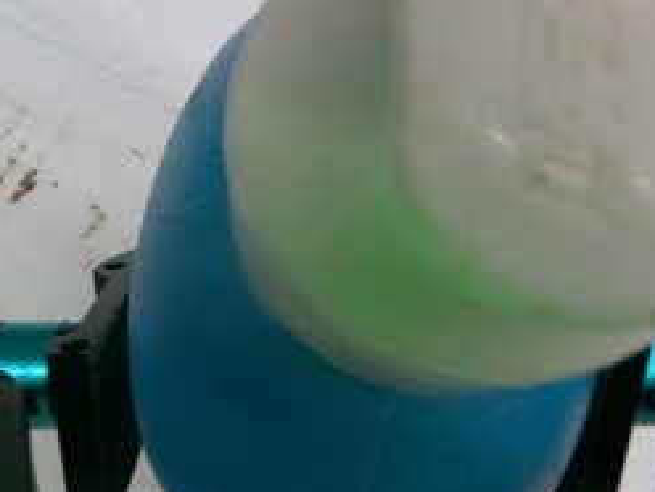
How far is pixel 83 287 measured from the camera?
0.212 m

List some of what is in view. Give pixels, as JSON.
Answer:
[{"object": "pale cap", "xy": [492, 160]}]

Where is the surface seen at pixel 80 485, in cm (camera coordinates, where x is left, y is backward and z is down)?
(3.4, -7.6, 3.3)

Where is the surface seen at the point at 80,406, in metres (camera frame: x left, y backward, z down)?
(0.033, -0.073, 0.021)

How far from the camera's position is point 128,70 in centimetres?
24.5

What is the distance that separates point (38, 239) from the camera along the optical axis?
214 mm

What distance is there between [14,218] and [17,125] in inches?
1.66

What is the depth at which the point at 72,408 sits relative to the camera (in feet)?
0.240

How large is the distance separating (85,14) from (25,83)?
44mm

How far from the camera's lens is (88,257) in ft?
0.708

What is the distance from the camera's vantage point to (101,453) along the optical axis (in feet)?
0.246

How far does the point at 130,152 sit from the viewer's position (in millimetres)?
233

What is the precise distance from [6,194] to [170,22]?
4.21 inches

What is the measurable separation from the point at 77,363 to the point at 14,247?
16.7 centimetres

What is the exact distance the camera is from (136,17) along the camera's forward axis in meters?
0.255
